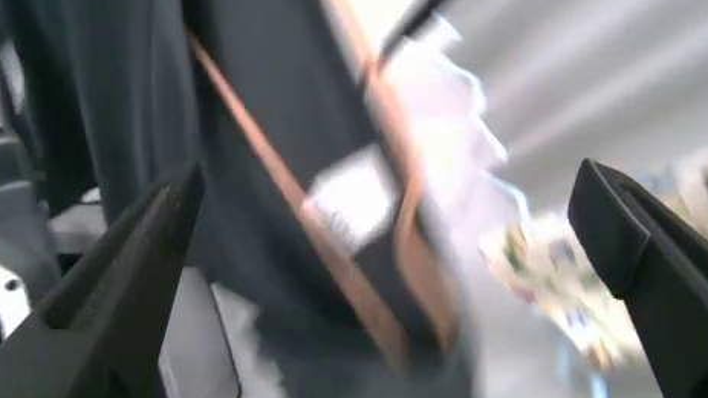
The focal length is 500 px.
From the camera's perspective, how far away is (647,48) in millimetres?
1124

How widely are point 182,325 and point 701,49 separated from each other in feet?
3.775

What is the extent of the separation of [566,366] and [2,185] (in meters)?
1.414

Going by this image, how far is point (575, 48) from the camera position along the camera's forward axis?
1271 mm

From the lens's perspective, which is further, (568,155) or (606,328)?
(568,155)

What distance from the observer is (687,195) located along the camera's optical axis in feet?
1.378

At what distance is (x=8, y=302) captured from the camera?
11.86 inches

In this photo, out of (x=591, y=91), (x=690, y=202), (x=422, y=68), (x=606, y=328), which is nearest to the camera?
(x=690, y=202)

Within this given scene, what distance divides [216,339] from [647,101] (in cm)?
106.5

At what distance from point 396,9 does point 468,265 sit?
32.86 inches

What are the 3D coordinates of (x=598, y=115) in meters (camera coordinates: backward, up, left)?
(-1.235, 0.211, -0.616)

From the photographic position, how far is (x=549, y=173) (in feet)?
4.614

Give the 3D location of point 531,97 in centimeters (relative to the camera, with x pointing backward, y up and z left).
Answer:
(-141.5, 29.5, -51.1)

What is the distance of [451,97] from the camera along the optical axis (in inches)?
61.12

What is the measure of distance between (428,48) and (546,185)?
570mm

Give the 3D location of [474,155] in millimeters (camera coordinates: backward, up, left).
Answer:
(-1509, 136, -369)

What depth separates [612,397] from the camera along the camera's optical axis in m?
1.353

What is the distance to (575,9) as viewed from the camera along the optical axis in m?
1.269

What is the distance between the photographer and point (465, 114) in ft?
5.103

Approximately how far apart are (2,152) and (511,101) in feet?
4.493

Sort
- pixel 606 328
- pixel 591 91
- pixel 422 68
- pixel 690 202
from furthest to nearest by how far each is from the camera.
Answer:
1. pixel 422 68
2. pixel 591 91
3. pixel 606 328
4. pixel 690 202

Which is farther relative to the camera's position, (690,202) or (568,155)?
(568,155)
